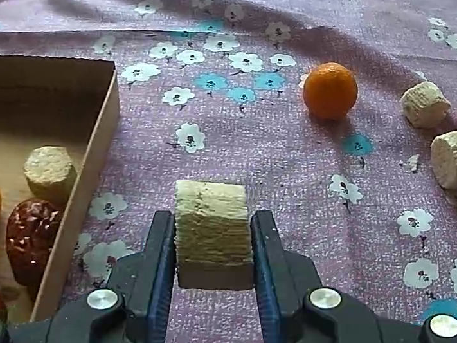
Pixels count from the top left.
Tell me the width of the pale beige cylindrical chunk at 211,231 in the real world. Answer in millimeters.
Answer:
The real width of the pale beige cylindrical chunk at 211,231 is roughly 20 millimeters.
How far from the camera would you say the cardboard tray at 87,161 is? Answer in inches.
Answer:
From the lens, the cardboard tray at 87,161 is about 7.4 inches away.
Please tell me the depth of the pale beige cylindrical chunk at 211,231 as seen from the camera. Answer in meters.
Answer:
Seen from the camera, the pale beige cylindrical chunk at 211,231 lies at a depth of 0.105 meters.
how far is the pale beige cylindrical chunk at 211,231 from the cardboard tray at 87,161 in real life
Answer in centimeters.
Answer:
As the crow flies, the cardboard tray at 87,161 to the pale beige cylindrical chunk at 211,231 is 10.5 centimeters.
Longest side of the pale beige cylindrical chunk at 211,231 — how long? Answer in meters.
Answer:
The maximum extent of the pale beige cylindrical chunk at 211,231 is roughly 0.031 meters.
